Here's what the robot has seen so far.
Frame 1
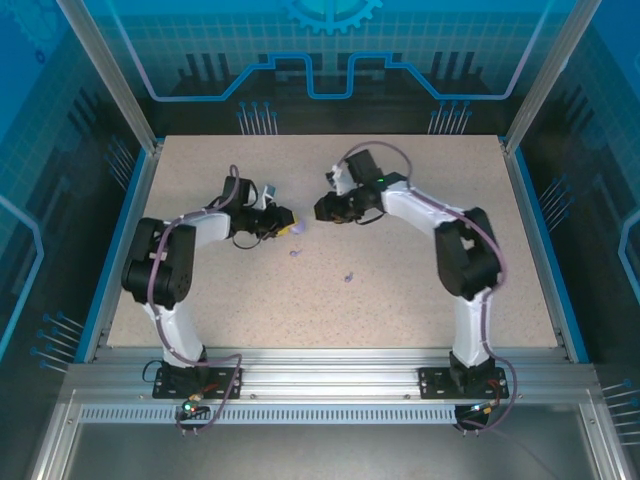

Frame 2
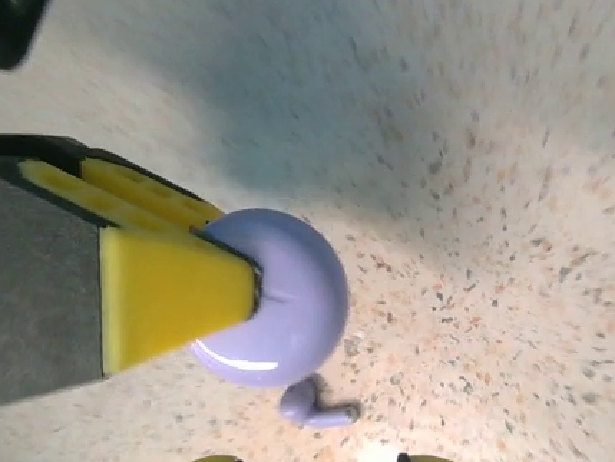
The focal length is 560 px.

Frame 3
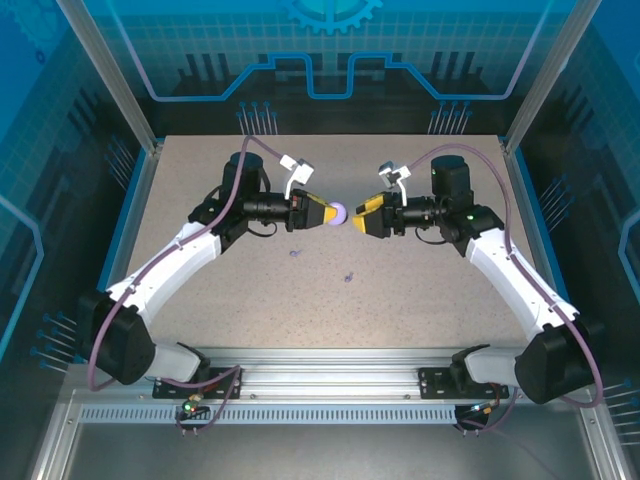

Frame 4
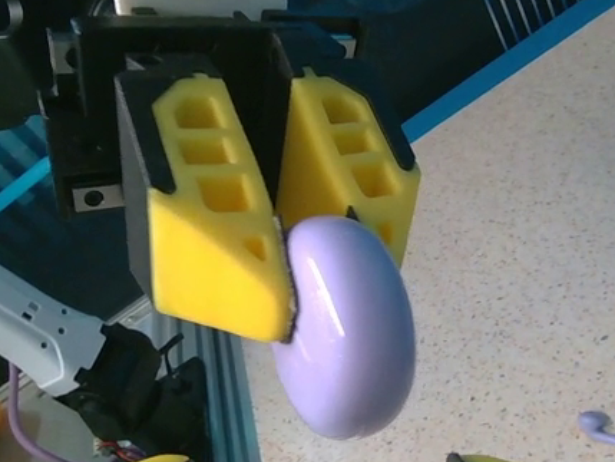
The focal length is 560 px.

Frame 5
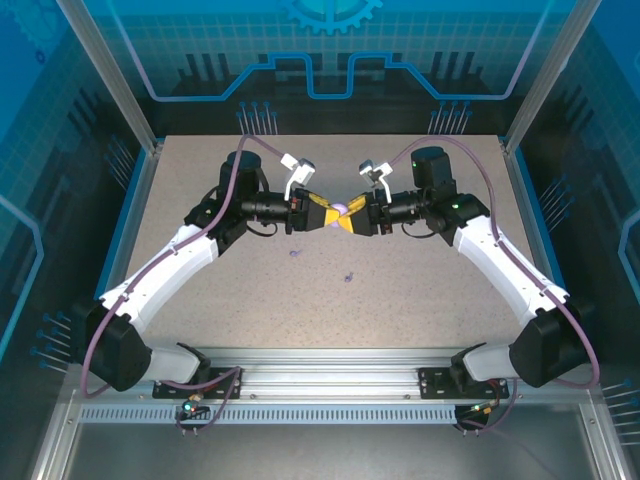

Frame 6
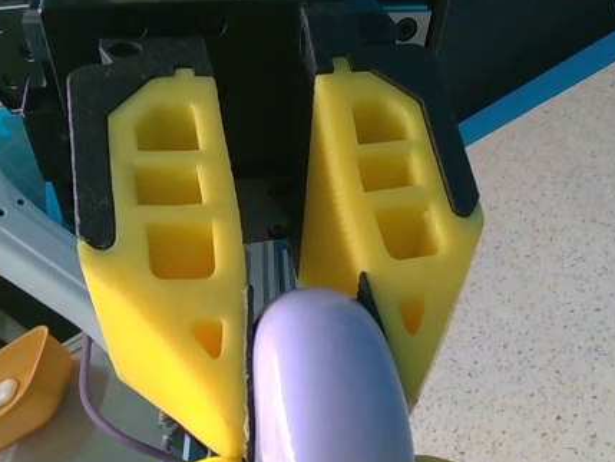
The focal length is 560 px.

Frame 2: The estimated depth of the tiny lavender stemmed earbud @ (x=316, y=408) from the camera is 216 mm.
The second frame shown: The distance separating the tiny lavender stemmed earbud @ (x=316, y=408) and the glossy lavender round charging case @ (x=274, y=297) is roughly 92 mm.
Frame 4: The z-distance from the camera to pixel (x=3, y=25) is 231 mm.
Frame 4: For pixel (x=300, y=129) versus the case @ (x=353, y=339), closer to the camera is the case @ (x=353, y=339).
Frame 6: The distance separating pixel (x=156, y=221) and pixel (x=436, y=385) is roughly 423 mm.
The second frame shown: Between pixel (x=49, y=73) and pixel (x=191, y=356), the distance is 230 mm.
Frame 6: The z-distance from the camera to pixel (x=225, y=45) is 122 mm.
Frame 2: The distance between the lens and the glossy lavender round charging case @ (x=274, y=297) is 142 mm.
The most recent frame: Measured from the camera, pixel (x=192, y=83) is 103 mm away.
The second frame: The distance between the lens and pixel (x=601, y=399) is 152 mm.
